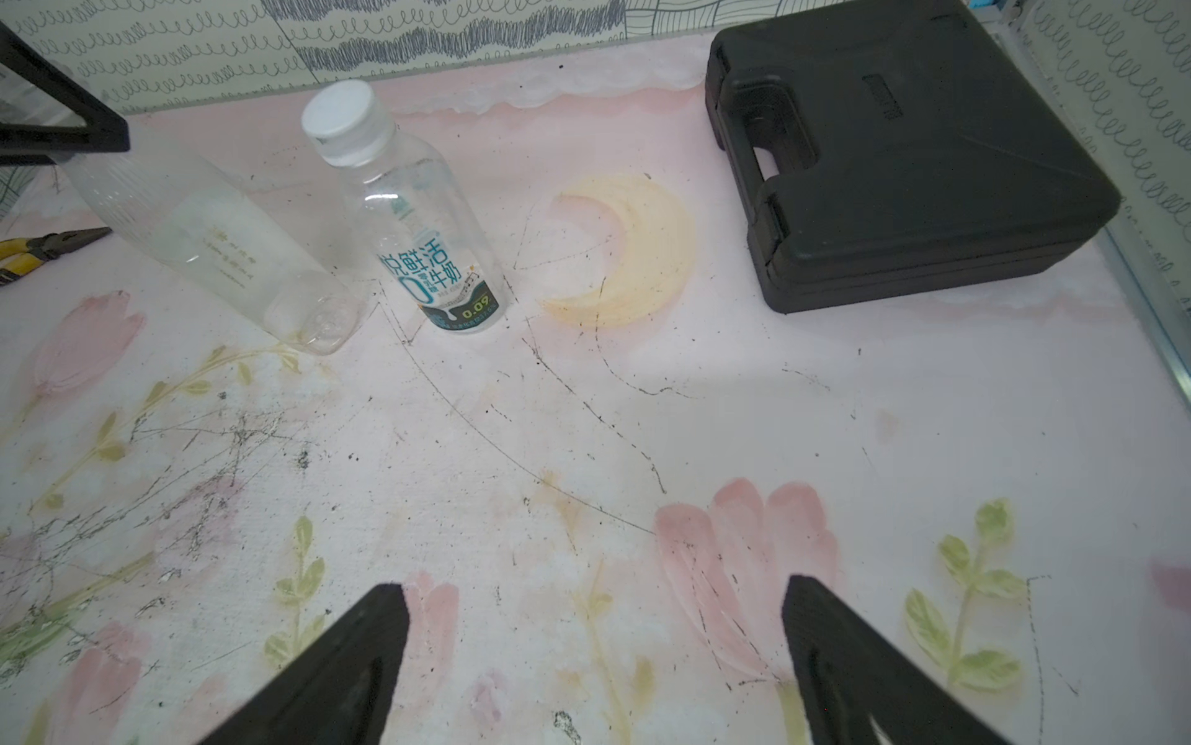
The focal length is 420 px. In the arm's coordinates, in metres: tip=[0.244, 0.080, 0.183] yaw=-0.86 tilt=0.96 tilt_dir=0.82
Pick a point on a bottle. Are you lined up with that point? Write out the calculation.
Bottle: pixel (213, 239)
Going straight down, the gripper lands at: (633, 602)
Offset right in the picture ≈ -0.243 m
Offset up in the picture ≈ 0.179 m
Picture right, in the arm's axes = (cos(yaw), sin(yaw)) = (cos(-0.86), sin(-0.86)) = (0.652, -0.758)
Picture up, in the arm's axes = (-sin(yaw), cos(yaw)) = (0.758, 0.652)
Move = offset right · picture right + offset up · picture up = -0.243 · (0.652, -0.758) + 0.179 · (0.758, 0.652) = (-0.023, 0.301) m
Goal = tip + move = (0.244, 0.080) + (-0.023, 0.301) = (0.221, 0.381) m
Distance to move = √((-0.023)² + 0.301²) = 0.302 m
Lined up (within 0.02 m)? 0.302 ≥ 0.02, so no
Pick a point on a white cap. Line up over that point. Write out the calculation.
White cap: pixel (339, 110)
Going straight down, the gripper lands at: (633, 602)
Offset right in the picture ≈ -0.129 m
Offset up in the picture ≈ 0.200 m
Picture right, in the arm's axes = (cos(yaw), sin(yaw)) = (cos(-0.86), sin(-0.86)) = (0.652, -0.758)
Picture up, in the arm's axes = (-sin(yaw), cos(yaw)) = (0.758, 0.652)
Move = offset right · picture right + offset up · picture up = -0.129 · (0.652, -0.758) + 0.200 · (0.758, 0.652) = (0.067, 0.228) m
Goal = tip + move = (0.244, 0.080) + (0.067, 0.228) = (0.311, 0.308) m
Distance to move = √(0.067² + 0.228²) = 0.238 m
Lined up before moving (within 0.02 m)? 0.238 ≥ 0.02, so no
